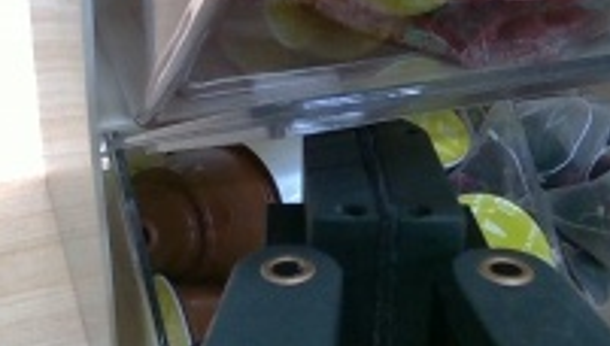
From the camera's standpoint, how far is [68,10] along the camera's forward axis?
0.478 ft

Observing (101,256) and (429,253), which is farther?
(101,256)

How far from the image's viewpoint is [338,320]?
0.07 meters

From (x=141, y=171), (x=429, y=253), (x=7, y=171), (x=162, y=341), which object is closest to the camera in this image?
(x=429, y=253)

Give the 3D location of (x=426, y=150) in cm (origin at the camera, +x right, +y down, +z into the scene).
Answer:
(2.0, -0.4, 11.0)

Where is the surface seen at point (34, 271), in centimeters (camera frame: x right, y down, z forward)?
(-10.6, 3.9, 25.8)

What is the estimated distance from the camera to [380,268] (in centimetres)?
8.8

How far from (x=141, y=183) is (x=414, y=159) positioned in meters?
0.10

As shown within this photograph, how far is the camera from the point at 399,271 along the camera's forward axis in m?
0.09

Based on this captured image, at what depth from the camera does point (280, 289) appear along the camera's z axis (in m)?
0.07

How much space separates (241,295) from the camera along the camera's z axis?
0.242 ft

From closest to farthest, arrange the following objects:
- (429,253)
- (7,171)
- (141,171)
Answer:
(429,253)
(141,171)
(7,171)

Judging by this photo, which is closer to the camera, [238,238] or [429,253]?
[429,253]

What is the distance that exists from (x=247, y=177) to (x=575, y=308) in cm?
13.5

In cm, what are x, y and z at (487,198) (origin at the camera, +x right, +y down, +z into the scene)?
(5.4, 0.8, 19.5)

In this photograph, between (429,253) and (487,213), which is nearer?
(429,253)

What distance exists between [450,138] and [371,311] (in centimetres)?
13.9

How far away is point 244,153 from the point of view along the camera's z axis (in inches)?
7.91

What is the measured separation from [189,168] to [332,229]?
0.11 metres

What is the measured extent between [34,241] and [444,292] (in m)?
0.23

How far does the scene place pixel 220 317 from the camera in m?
0.07

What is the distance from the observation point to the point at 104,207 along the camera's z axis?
0.16 metres

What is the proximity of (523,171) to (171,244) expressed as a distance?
5.41 inches
